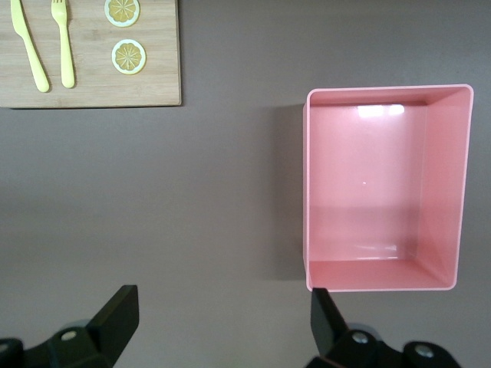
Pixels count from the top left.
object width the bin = 25 cm
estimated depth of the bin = 46 cm
